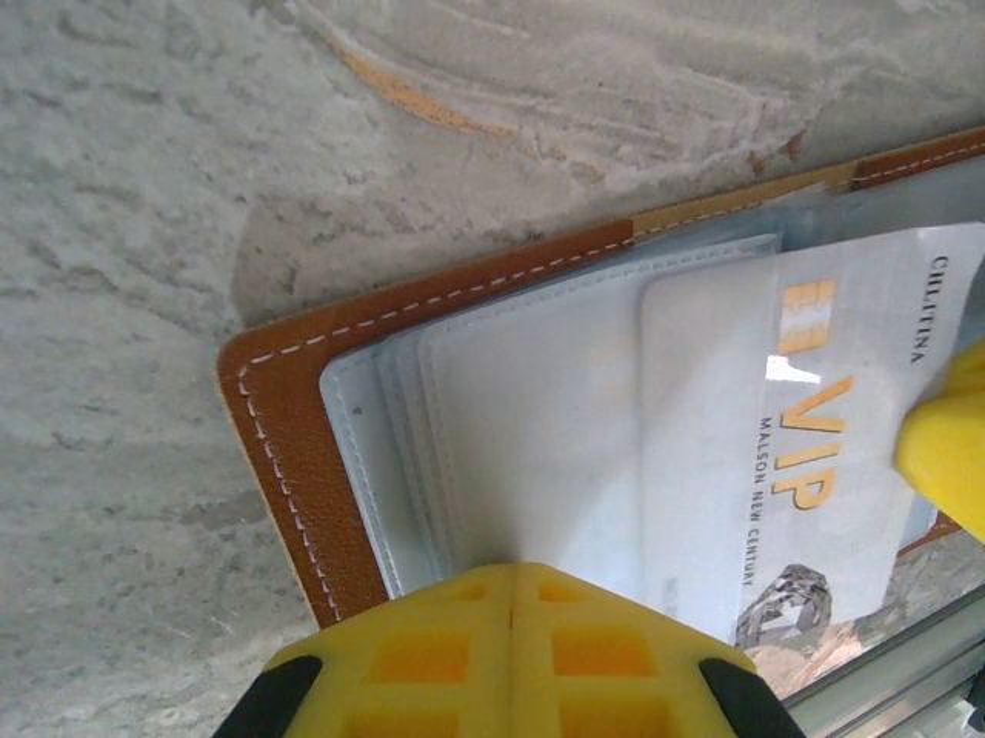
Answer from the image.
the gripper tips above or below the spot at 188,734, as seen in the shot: Above.
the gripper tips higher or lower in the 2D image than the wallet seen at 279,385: Lower.
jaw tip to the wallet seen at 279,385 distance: 5 centimeters.
